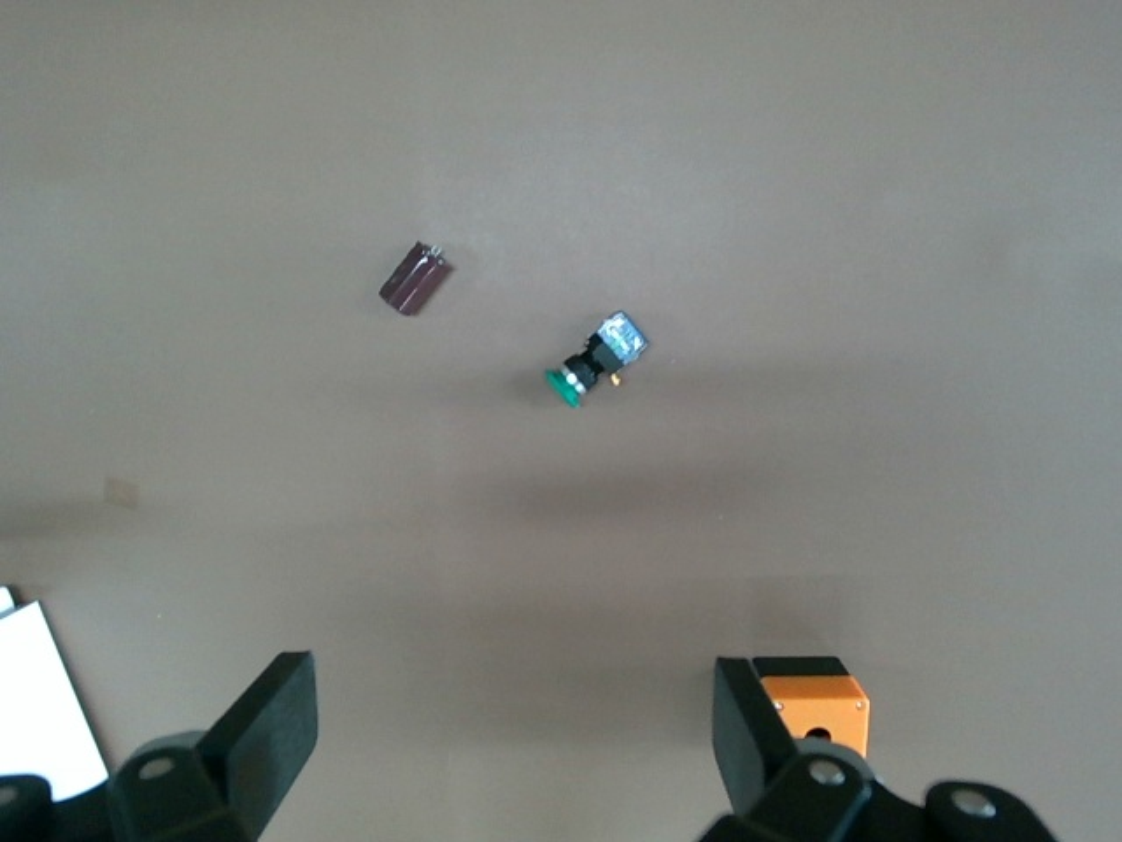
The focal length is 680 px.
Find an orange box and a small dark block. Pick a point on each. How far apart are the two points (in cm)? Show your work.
Orange box: at (810, 699), depth ~ 52.6 cm
Small dark block: at (416, 278), depth ~ 51.1 cm
Offset in the image plane ~ 44.5 cm
Depth offset = 52.6 - 51.1 = 1.5 cm
Straight-line distance = sqrt(offset in the image plane**2 + depth offset**2) = sqrt(44.5**2 + 1.5**2) = 44.5 cm
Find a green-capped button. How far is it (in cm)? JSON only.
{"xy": [598, 363], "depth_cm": 51.8}
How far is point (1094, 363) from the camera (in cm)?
52.7
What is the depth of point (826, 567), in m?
0.568
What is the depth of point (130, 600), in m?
0.599
